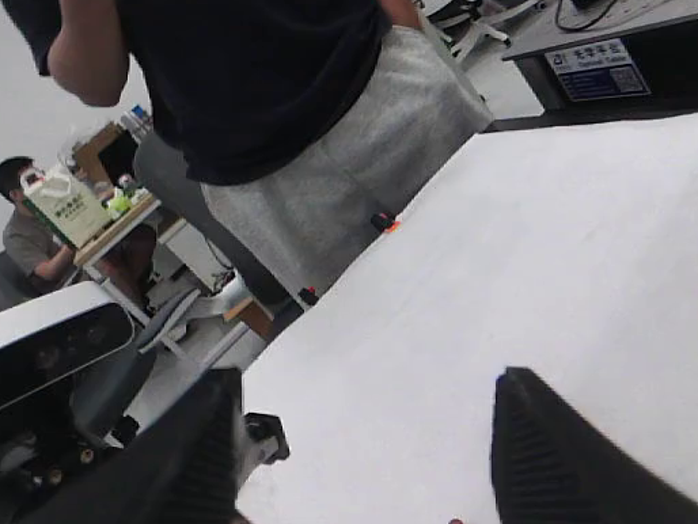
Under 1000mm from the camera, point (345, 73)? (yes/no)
yes
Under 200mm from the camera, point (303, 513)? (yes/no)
no
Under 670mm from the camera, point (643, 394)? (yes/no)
yes
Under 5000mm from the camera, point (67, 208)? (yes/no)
yes
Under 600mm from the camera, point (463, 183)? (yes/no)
no
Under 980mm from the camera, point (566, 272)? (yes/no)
yes
